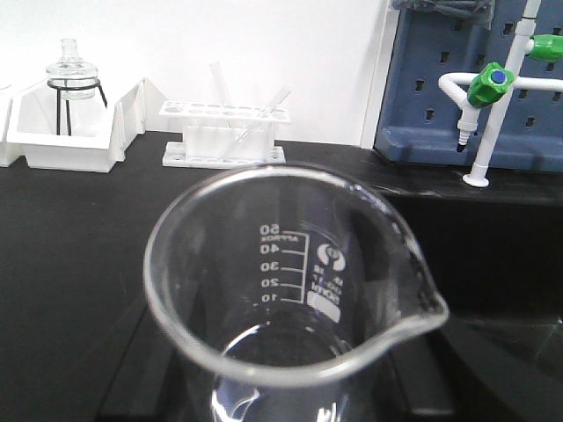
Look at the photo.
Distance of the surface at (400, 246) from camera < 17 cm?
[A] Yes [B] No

[A]

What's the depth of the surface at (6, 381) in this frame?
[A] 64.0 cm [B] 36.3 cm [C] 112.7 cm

[B]

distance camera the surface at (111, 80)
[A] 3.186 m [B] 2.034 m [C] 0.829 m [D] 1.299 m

[C]

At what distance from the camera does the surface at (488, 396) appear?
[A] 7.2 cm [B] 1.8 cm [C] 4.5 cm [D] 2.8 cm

[A]

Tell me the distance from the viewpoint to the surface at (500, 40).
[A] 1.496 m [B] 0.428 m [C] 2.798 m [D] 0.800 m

[D]

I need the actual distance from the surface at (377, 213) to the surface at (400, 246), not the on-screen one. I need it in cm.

1.0 cm

